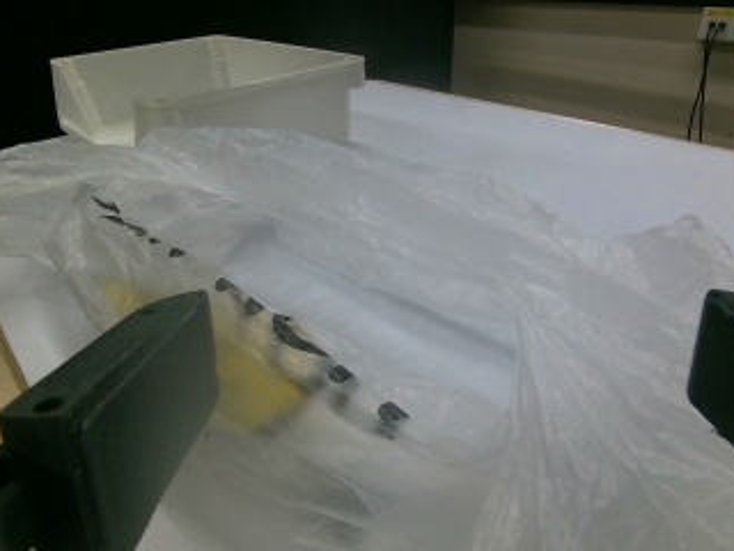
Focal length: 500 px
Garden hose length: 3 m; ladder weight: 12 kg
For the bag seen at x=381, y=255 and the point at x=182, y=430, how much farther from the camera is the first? 222 millimetres.
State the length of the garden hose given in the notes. 3 m
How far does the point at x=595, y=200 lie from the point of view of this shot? 352 millimetres.
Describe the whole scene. Two dark gripper fingers reach in from the left and right over a crumpled, see-through plastic bag on a white table. The bag has a row of black markings, and something yellow shows through it. Behind it are an open white bin, a dark backdrop and, at the upper right, a beige wall with dark cables hanging from an outlet.
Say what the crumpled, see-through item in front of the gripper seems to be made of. It seems to be made of thin, clear plastic.
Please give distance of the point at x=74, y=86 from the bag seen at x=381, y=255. 442 millimetres.
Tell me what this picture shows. A crumpled clear plastic bag with dark markings and something yellow showing through it lies on a white table between two dark gripper fingers, with a white bin behind it.
